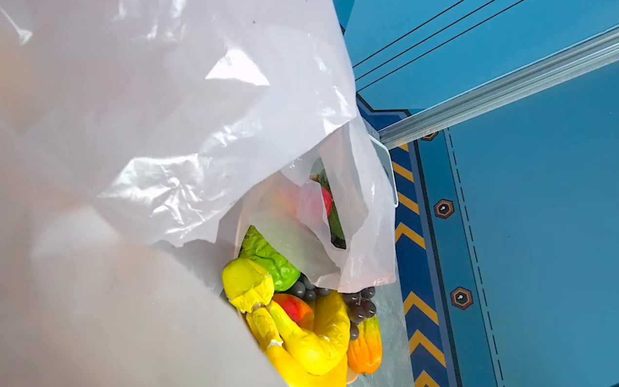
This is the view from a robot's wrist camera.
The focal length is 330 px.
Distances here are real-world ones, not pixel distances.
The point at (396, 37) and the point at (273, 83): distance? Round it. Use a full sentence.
The segment joining the point at (396, 37) and the point at (273, 83) has a length of 0.61 meters.
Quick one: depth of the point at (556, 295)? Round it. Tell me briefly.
The depth of the point at (556, 295) is 0.67 meters.
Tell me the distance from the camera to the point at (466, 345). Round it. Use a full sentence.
Relative to the camera, the point at (466, 345) sits at a depth of 0.72 meters.
